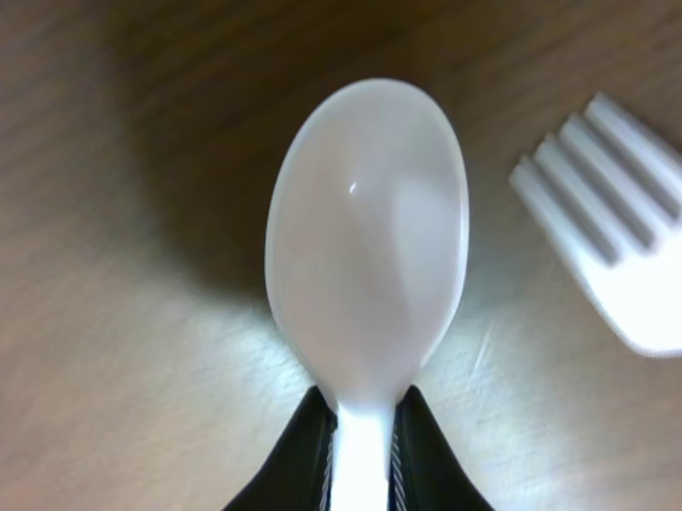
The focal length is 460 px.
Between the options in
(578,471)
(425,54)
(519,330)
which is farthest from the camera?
(578,471)

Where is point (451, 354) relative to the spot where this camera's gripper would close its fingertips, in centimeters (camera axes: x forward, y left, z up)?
(0.4, -2.0, 1.3)

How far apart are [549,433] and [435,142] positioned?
81 mm

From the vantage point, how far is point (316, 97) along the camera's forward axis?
2.92 inches

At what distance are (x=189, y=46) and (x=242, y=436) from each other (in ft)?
0.281

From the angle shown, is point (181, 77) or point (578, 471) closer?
point (181, 77)

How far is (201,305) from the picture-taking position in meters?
0.094

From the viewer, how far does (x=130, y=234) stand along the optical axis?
86 millimetres

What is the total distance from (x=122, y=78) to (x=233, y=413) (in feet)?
0.242

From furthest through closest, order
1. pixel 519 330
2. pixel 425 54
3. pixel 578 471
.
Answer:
1. pixel 578 471
2. pixel 519 330
3. pixel 425 54

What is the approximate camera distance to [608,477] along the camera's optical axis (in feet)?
0.390

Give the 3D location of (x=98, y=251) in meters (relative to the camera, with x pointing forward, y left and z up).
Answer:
(0.088, 0.045, 0.001)

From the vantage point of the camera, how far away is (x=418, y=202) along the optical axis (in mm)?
78

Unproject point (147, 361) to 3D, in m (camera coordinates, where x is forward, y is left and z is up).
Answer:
(0.101, 0.042, -0.023)

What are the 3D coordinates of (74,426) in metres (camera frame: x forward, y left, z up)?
(0.110, 0.063, -0.040)

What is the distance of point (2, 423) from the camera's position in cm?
11.0

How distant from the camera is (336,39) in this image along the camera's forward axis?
0.230ft

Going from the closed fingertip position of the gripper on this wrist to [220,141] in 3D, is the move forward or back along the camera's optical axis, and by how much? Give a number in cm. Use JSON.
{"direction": "back", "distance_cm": 1.7}

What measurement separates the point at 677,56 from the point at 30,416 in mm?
148

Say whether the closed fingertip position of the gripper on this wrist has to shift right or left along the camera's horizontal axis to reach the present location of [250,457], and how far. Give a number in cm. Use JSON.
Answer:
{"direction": "left", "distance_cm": 2.6}

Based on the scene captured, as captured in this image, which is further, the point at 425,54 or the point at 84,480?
the point at 84,480

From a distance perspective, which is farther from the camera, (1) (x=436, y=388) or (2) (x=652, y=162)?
(1) (x=436, y=388)

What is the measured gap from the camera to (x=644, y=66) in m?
0.071

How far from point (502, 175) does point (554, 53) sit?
0.021 metres

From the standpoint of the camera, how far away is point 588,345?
98mm

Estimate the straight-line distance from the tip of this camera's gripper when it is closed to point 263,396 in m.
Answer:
0.024

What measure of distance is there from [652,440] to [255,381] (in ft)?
0.327
